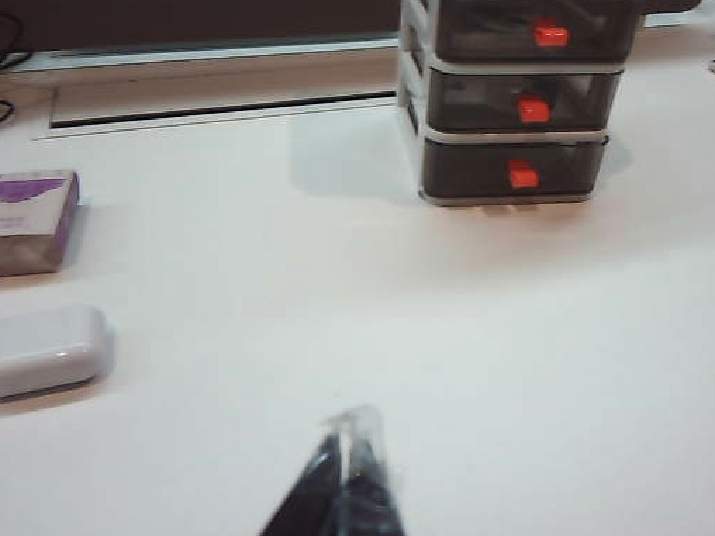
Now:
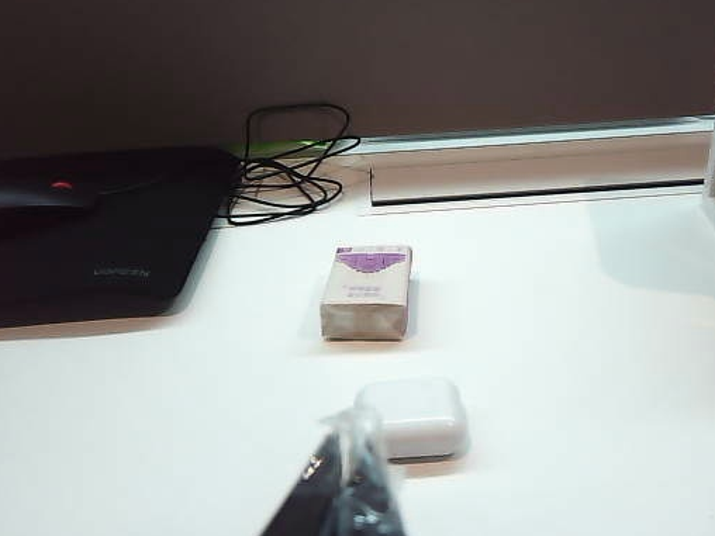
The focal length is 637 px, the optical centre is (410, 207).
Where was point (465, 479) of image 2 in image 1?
[100, 401]
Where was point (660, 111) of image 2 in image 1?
[370, 25]
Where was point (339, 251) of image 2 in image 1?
out of view
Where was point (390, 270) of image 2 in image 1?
[43, 197]
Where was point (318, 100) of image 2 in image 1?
out of view
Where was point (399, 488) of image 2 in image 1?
[23, 424]
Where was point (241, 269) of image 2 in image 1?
out of view
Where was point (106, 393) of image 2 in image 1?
out of view
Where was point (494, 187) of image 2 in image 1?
[196, 104]
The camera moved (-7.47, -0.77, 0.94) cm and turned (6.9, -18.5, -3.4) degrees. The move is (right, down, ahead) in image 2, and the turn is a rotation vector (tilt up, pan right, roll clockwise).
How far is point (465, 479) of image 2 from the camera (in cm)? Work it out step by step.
Same point in image 1: (100, 401)
Lens distortion: small
With the camera's turn undone = (100, 401) rotated by (-6.9, 18.5, 3.4) degrees = (307, 453)
Shift in x = 307 - 465 = -158 px
Pixels from centre = 307 - 410 = -103 px
Depth = (focal length * move right - pixels from centre * move ahead) / shift = (637 * (-7.47) - (-103) * 0.94) / (-158) = (-4758.39 - (-96.82)) / (-158) = -4661.57 / (-158) = 29.5 cm
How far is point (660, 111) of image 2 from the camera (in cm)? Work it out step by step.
Same point in image 1: (370, 25)
Lens distortion: small
With the camera's turn undone = (370, 25) rotated by (-6.9, 18.5, 3.4) degrees = (587, 105)
Shift in x = 587 - 660 = -73 px
Pixels from centre = 587 - 410 = 177 px
Depth = (focal length * move right - pixels from centre * move ahead) / shift = (637 * (-7.47) - 177 * 0.94) / (-73) = (-4758.39 - 166.38) / (-73) = -4924.77 / (-73) = 67.5 cm
